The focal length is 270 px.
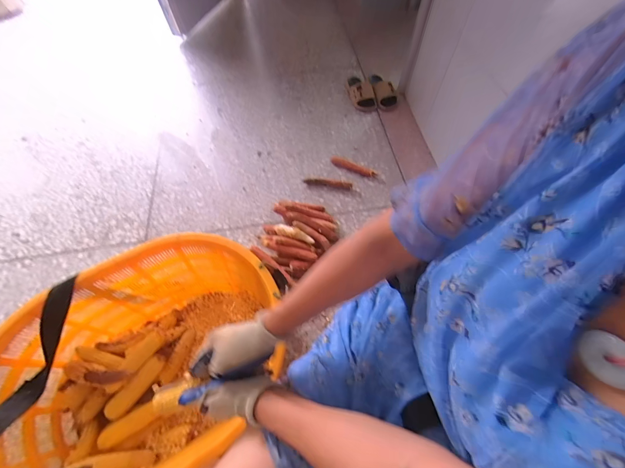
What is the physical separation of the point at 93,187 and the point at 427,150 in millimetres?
1505

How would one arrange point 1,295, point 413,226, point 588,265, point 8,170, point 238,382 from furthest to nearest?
point 8,170, point 1,295, point 238,382, point 413,226, point 588,265

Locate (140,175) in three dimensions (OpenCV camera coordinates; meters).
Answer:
(-0.773, -0.263, 1.216)

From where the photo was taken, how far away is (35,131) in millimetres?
1438

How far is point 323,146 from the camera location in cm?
128.7

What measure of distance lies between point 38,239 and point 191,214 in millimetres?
601

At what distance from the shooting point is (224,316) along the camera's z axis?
0.85 meters

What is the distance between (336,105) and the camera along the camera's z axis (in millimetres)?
1388

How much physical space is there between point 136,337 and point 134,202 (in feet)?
1.99

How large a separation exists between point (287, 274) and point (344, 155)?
0.61 m

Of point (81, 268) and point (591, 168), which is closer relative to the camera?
point (591, 168)

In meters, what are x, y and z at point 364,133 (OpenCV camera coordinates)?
(0.258, -0.493, 1.330)

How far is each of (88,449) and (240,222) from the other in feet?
2.43

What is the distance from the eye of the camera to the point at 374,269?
0.35m

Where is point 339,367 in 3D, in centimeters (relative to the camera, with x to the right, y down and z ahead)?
(4.0, 19.7, 39.9)

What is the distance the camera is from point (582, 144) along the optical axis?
0.499ft

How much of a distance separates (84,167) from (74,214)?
264 mm

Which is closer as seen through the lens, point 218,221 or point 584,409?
point 584,409

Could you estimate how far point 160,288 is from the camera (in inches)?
30.85

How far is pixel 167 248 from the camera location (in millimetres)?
676

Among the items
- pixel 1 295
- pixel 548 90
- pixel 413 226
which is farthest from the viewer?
pixel 1 295

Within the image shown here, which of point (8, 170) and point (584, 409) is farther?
point (8, 170)

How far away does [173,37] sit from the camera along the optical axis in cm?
181.3
